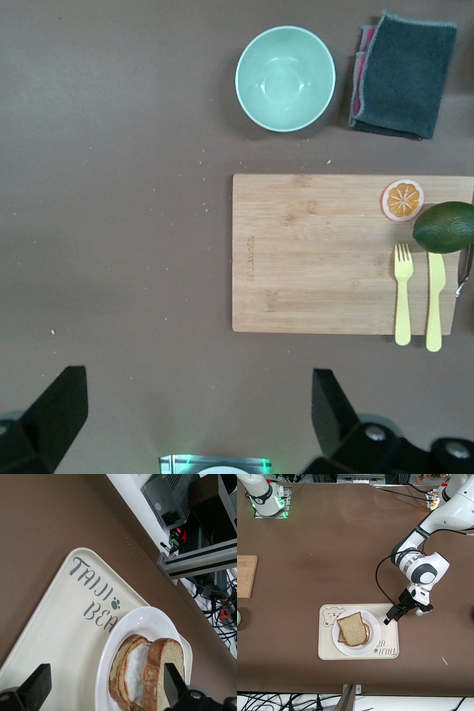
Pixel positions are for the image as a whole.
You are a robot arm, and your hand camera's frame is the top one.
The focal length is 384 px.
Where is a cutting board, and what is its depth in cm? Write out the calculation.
Location: (325, 252)
Opposite edges: (350, 334), (353, 174)
Apparent span = √((353 − 350)² + (334 − 174)²) = 160 px
True span ≈ 24.0 cm
Distance from the camera = focal length × true span ÷ apparent span = 384 × 24.0 ÷ 160 = 57.6 cm
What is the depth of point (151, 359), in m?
0.619
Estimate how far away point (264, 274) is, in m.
0.560
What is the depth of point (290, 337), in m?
0.596
